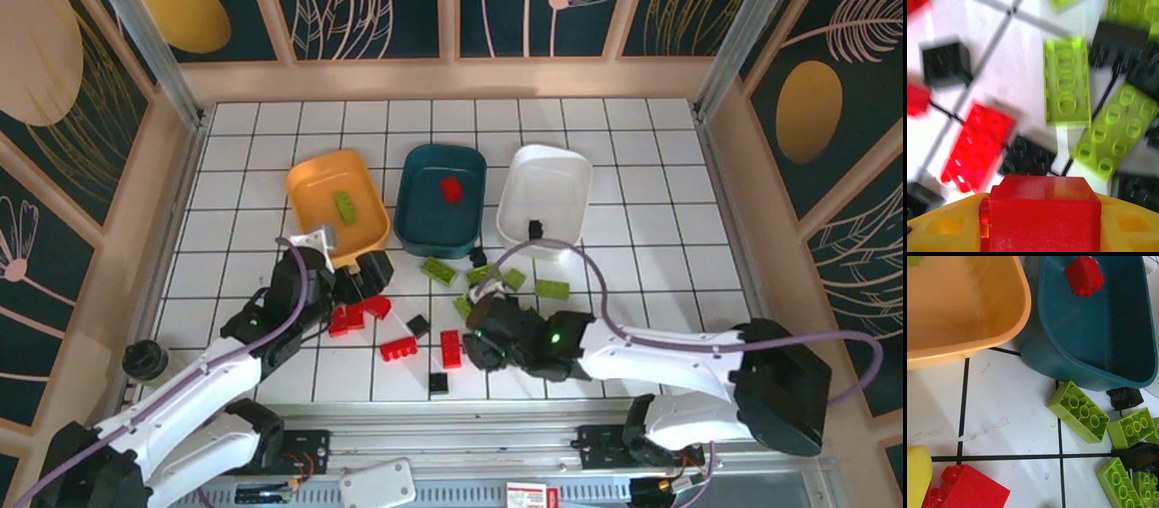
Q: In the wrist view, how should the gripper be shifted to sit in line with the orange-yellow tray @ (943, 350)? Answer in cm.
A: left: 6 / up: 2
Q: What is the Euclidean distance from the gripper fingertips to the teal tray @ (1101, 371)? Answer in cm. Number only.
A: 14
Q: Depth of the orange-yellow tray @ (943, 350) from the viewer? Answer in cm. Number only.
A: 14
